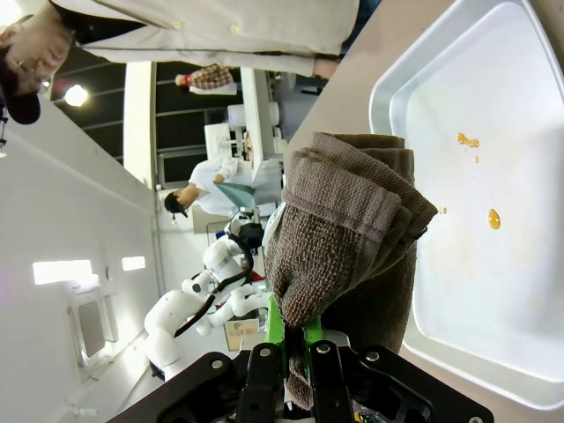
Distance from the cloth at <353, 230> to point <293, 248>? Roughly is fine. Reply in plain English.
Answer:
1 in or so.
Need to know the nearer one: point <531, 246> or point <293, 248>. Reply in plain English.
Answer:
Point <293, 248> is nearer.
From the camera, how far is the cloth at <353, 230>? Roughly is fine. Reply in plain English.
Answer:
5 in or so.
Work out how far point <62, 238> is from the camera's viewpoint. Roughly is fine. Reply in plain English.
Answer:
About 97 in from the camera.
Could you figure out which of point <52, 400> and point <165, 226> is farther away? Reply in plain English.
Answer:
I'd go with point <165, 226>.
Work out how far point <413, 137> is from the camera's viewpoint. Roughly is fine. Reply in plain English.
Answer:
15 in.
So how far away from us is point <249, 91> in this picture? Roughly is fine. Reply in plain English.
Answer:
Looks like 80 in.
